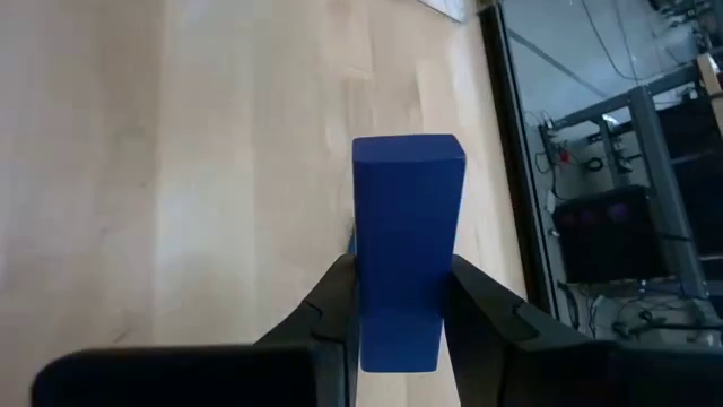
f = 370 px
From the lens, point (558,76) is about 2825mm away.
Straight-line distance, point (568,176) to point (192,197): 2756mm.
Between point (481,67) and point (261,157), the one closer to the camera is point (261,157).
